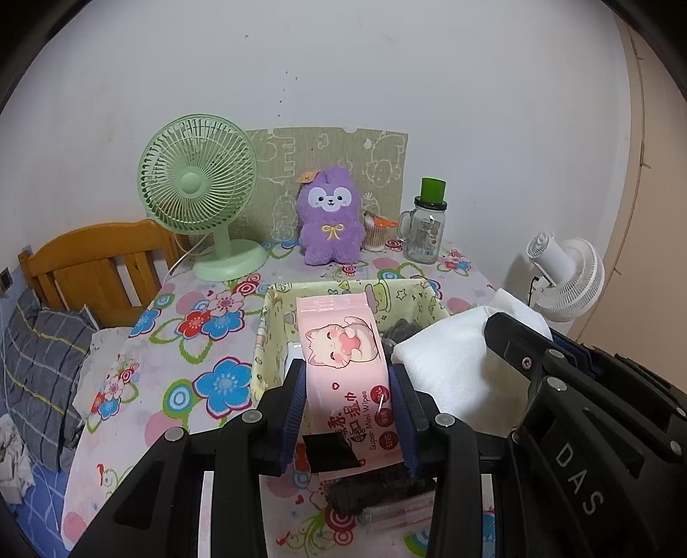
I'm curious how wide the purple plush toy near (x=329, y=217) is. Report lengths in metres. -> The purple plush toy near (x=329, y=217): about 0.129 m.
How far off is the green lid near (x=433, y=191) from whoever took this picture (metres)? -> Maybe 0.486 m.
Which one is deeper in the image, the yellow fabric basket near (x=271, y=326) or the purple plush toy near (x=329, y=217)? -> The purple plush toy.
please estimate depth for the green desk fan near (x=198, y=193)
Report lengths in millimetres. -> It's 346 mm away.
